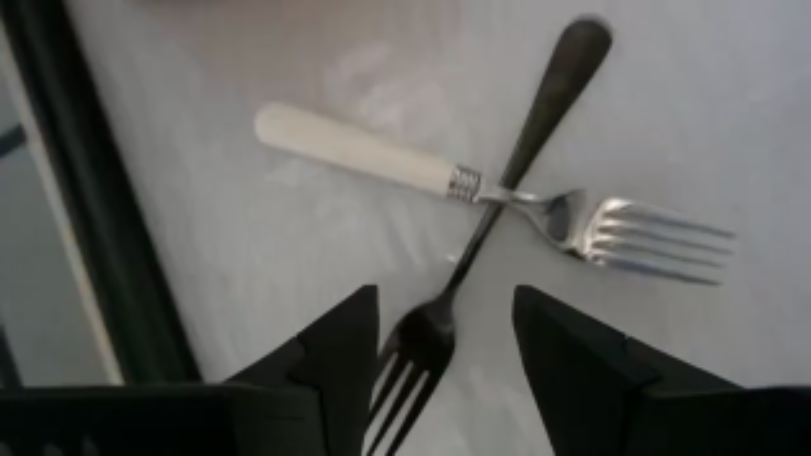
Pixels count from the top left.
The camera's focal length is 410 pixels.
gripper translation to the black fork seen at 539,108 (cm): 3.5 to the right, 4.7 up and 5.1 forward
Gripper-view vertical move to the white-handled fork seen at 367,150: up
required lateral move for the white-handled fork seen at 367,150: left
